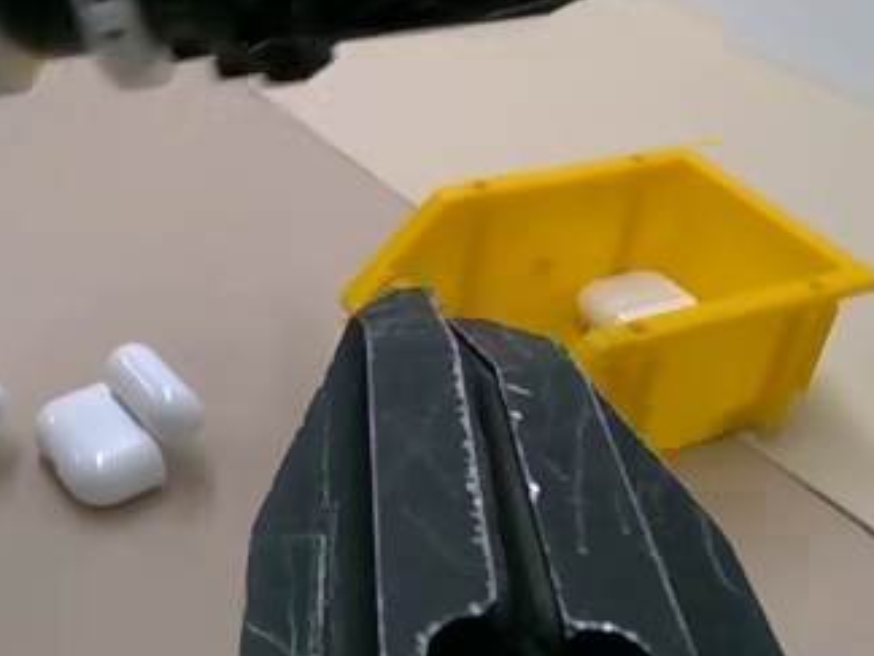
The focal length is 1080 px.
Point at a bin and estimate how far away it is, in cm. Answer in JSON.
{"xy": [505, 249], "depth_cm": 45.7}
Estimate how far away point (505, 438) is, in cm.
7.1
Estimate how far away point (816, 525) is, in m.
0.390
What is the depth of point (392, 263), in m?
0.430
